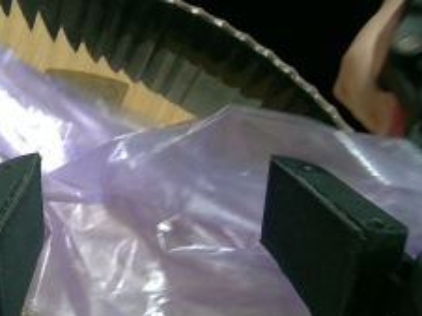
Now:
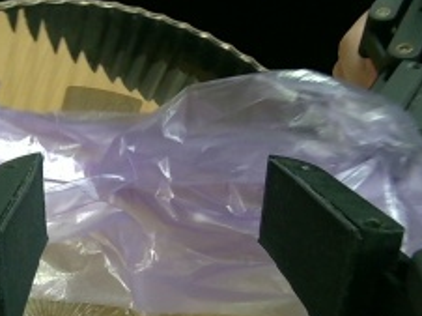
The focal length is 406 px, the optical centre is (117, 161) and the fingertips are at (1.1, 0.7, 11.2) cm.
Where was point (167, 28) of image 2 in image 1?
[154, 4]
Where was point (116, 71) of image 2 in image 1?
[100, 51]
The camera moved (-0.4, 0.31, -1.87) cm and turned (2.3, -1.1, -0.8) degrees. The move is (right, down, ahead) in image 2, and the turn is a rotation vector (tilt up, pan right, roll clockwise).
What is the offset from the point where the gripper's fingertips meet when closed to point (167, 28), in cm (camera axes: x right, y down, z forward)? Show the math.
In image 1: (154, 4)
Lens distortion: small
With the camera's turn undone = (154, 4) rotated by (-2.3, 1.1, 0.8) degrees = (163, 23)
Shift in y = 23 − 28 = -5 px, too small to triangulate
Estimated depth ≈ 21.8 cm
Right of the camera = (x − centre x) × depth / focal length = (167 − 117) × 21.8 / 406 = 2.7 cm
Down from the camera = (y − centre y) × depth / focal length = (28 − 161) × 21.8 / 406 = -7.1 cm
Offset = (right, down, depth) − fingertips = (2.7, -7.1, 21.8) − (1.1, 0.7, 11.2) = (1.6, -7.8, 10.6) cm
Between the fingers? no
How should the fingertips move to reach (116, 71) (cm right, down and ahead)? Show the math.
In image 1: (100, 51)
Lens distortion: small
With the camera's turn undone = (100, 51) rotated by (-2.3, 1.1, 0.8) degrees = (109, 68)
Shift in x = 109 − 116 = -7 px, too small to triangulate
Estimated depth ≈ 23.3 cm
Right of the camera = (x − centre x) × depth / focal length = (116 − 117) × 23.3 / 406 = -0.1 cm
Down from the camera = (y − centre y) × depth / focal length = (71 − 161) × 23.3 / 406 = -5.2 cm
Offset = (right, down, depth) − fingertips = (-0.1, -5.2, 23.3) − (1.1, 0.7, 11.2) = (-1.2, -5.9, 12.1) cm
Between the fingers? no
